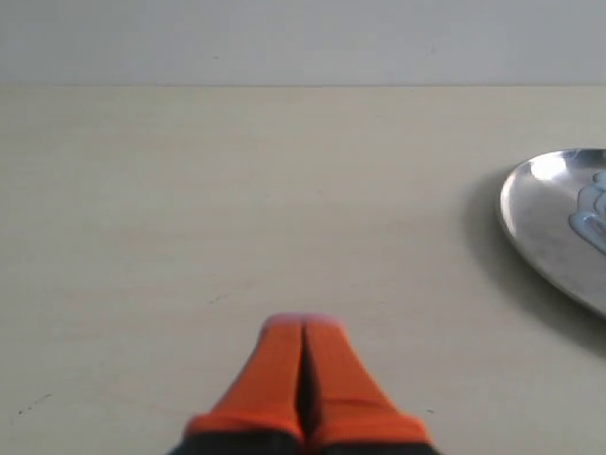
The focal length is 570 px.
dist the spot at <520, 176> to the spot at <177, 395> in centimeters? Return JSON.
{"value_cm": 33.6}
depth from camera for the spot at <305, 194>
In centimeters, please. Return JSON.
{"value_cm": 47.5}
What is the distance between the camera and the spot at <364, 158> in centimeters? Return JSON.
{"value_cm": 52.9}
